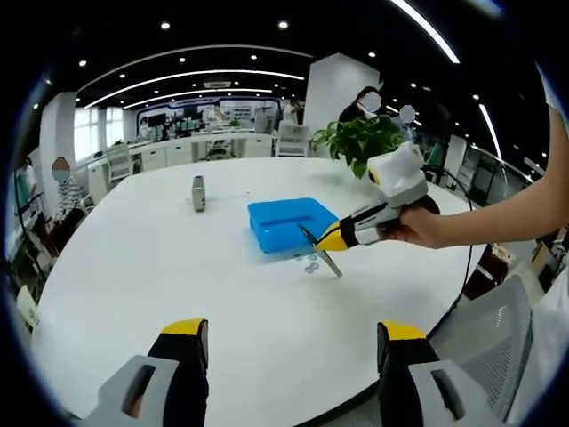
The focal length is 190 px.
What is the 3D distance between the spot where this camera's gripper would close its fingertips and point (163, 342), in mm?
86

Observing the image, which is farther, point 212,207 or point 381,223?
point 212,207

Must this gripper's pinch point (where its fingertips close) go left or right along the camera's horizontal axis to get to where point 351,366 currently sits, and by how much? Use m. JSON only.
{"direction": "right", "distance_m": 0.066}

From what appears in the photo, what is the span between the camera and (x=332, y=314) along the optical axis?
0.247 m

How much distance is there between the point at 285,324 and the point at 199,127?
5510 mm

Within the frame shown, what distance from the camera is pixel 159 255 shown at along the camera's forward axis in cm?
29.8

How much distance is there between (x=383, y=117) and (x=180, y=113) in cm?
546.5

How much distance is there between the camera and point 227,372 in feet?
0.524

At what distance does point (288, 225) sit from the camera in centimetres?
43.3

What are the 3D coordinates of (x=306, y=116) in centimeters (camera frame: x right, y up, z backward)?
(23.1, 224.1, -319.8)

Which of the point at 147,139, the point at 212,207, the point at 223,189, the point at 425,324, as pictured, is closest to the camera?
the point at 425,324

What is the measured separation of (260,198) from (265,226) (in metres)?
0.165

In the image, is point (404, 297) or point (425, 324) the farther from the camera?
point (404, 297)

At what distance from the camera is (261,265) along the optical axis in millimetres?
320

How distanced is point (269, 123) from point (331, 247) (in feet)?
10.922

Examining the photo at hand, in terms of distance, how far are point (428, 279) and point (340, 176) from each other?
66.8 cm

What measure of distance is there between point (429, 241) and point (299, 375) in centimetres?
24.2

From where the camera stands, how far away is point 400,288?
29.4 centimetres

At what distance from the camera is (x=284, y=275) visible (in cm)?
30.5

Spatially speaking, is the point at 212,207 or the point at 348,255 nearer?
the point at 348,255

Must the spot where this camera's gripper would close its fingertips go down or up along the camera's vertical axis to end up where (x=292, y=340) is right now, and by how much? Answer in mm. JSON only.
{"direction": "down", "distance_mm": 79}

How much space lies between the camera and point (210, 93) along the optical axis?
13.149ft

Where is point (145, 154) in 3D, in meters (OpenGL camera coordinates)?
(-2.001, 1.031, -1.767)

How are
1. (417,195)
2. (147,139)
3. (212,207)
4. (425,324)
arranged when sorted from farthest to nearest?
(147,139) → (212,207) → (425,324) → (417,195)

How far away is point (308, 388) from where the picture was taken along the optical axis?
0.155 meters

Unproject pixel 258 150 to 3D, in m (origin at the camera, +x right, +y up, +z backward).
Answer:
(-0.524, 1.162, -2.508)

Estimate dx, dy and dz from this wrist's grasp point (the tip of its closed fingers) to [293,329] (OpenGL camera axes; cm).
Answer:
(-0.4, -7.0, -10.7)
